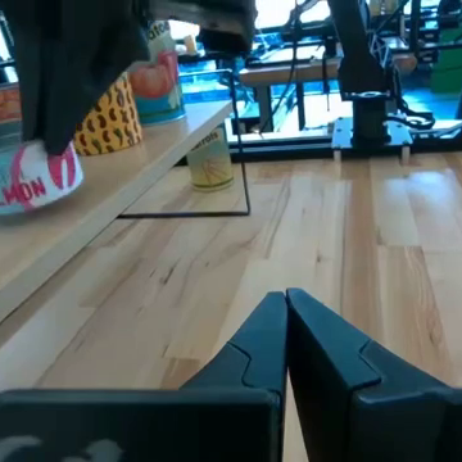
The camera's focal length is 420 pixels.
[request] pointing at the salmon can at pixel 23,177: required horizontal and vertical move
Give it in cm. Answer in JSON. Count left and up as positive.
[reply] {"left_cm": 11.8, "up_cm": 1.3}
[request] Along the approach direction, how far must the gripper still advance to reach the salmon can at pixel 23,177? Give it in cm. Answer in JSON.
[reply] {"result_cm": 10.2}
